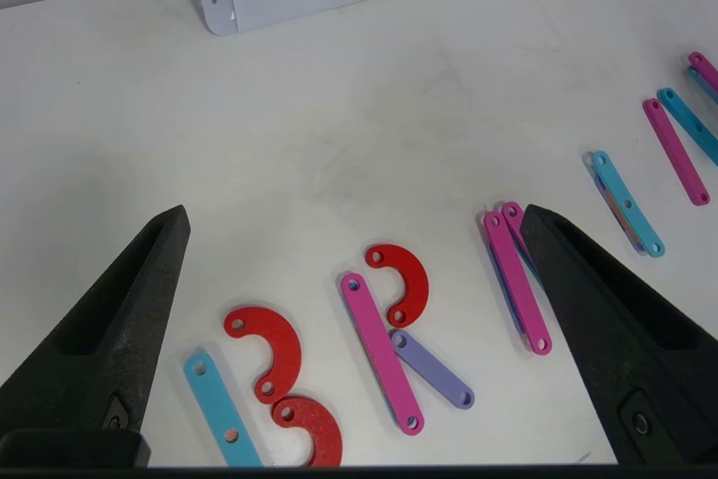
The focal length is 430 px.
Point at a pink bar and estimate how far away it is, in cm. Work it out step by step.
Location: (376, 341)
Edges: (348, 274), (415, 434)
Size in the image = sqrt((415 - 348)^2 + (434 - 274)^2) = 173 px
Real size ≈ 13.1 cm
Depth = focal length * real size / size in the image = 430 * 13.1 / 173 = 32.6 cm
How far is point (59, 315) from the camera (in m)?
0.288
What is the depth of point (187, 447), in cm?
29.0
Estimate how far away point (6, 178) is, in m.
0.298
